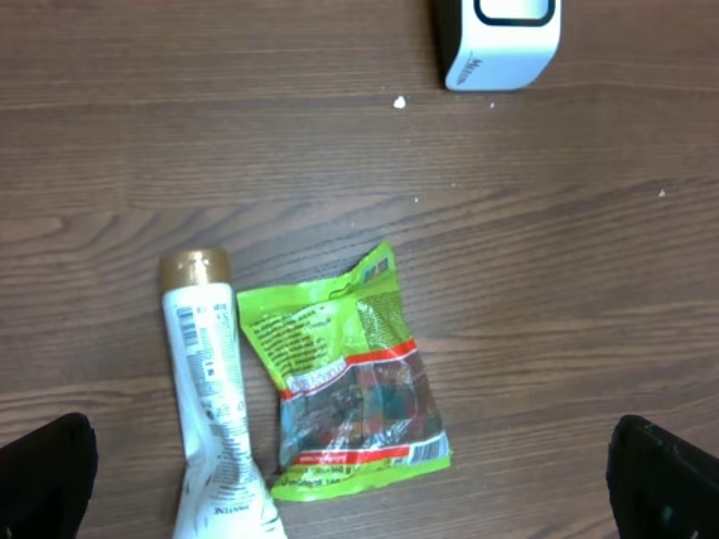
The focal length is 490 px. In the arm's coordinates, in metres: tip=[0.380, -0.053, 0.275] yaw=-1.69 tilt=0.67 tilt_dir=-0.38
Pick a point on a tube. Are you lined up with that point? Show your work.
Tube: at (228, 509)
Going straight down, the gripper lands at: (267, 385)
Error right in the image ~ -0.024 m
Error up in the image ~ -0.074 m
Image right, in the arm's axes = (cos(yaw), sin(yaw)) = (cos(-1.69), sin(-1.69)) = (-0.119, -0.993)
Image up, in the arm's axes = (-sin(yaw), cos(yaw)) = (0.993, -0.119)
Move = error right * image right + error up * image up = -0.024 * (-0.119, -0.993) + (-0.074) * (0.993, -0.119) = (-0.071, 0.033) m
New position = tip + move = (0.380, -0.053) + (-0.071, 0.033) = (0.309, -0.020) m
Distance to move = sqrt((-0.071)**2 + 0.033**2) = 0.078 m
Lined up (within 0.02 m)? 0.078 >= 0.02, so no
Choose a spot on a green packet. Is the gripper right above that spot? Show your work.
Green packet: at (324, 327)
Going straight down, the gripper lands at: (267, 385)
Error right in the image ~ 0.034 m
Error up in the image ~ 0.041 m
Image right, in the arm's axes = (cos(yaw), sin(yaw)) = (cos(-1.69), sin(-1.69)) = (-0.119, -0.993)
Image up, in the arm's axes = (-sin(yaw), cos(yaw)) = (0.993, -0.119)
Move = error right * image right + error up * image up = 0.034 * (-0.119, -0.993) + 0.041 * (0.993, -0.119) = (0.037, -0.039) m
New position = tip + move = (0.380, -0.053) + (0.037, -0.039) = (0.417, -0.092) m
Distance to move = sqrt(0.037**2 + (-0.039)**2) = 0.054 m
Lined up (within 0.02 m)? 0.054 >= 0.02, so no
